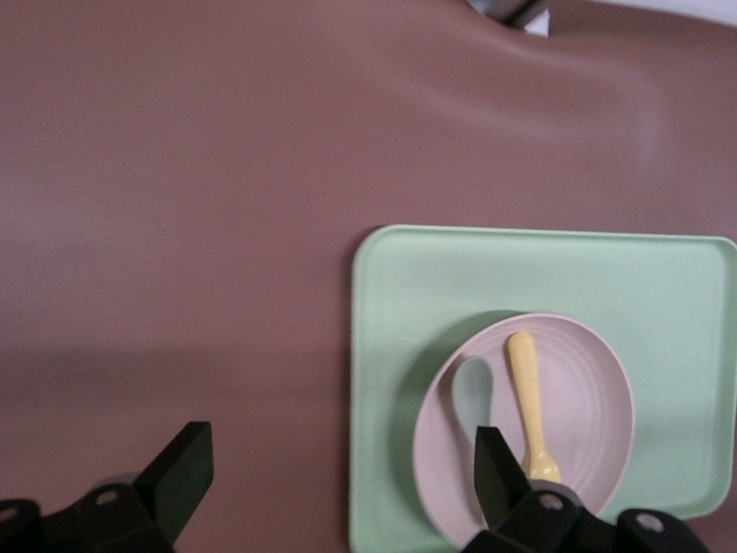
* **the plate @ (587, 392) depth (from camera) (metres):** 0.374
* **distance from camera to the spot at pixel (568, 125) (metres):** 0.368
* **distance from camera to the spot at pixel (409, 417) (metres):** 0.339
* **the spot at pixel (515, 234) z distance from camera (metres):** 0.356
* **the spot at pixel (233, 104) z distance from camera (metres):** 0.296
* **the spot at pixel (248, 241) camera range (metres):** 0.303
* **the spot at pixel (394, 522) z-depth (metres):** 0.341
